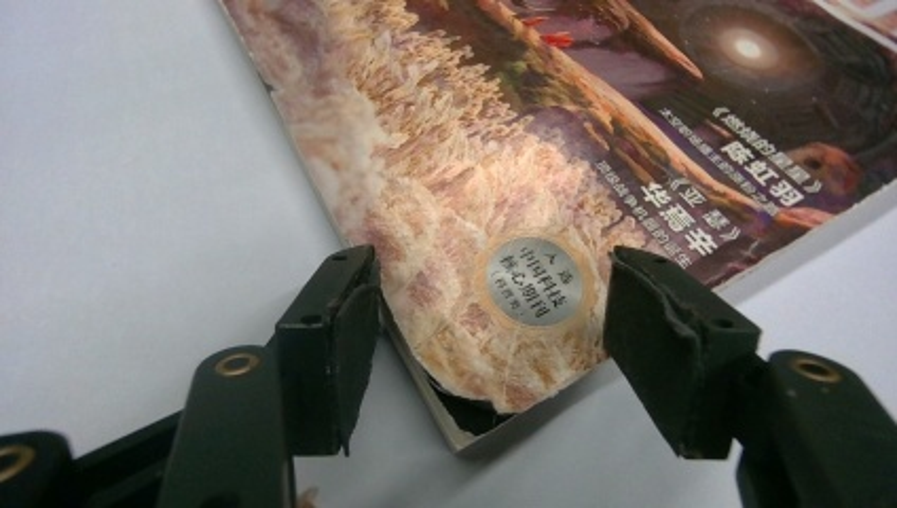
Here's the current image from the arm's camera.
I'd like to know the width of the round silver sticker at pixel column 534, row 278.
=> 0.02 m
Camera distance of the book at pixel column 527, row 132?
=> 0.13 m
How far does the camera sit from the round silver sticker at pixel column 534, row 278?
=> 0.10 m
